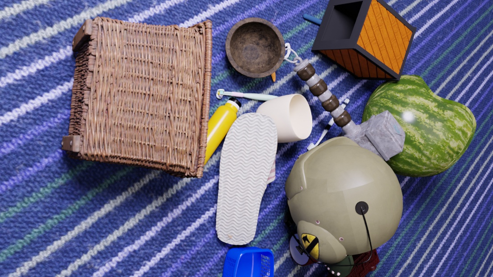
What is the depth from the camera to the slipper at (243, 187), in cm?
80.6
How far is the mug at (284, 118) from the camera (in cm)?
86.1
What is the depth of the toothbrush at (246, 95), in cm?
85.9
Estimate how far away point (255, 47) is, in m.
0.809
